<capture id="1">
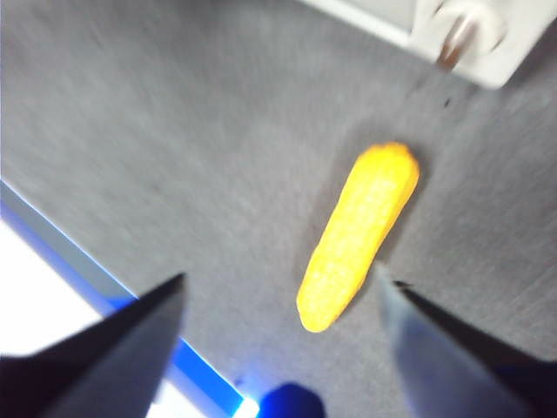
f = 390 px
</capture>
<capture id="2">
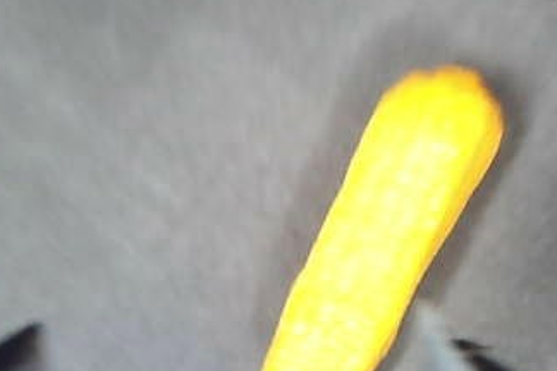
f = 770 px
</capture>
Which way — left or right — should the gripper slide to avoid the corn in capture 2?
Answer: Left
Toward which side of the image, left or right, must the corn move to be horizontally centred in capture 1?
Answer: Left
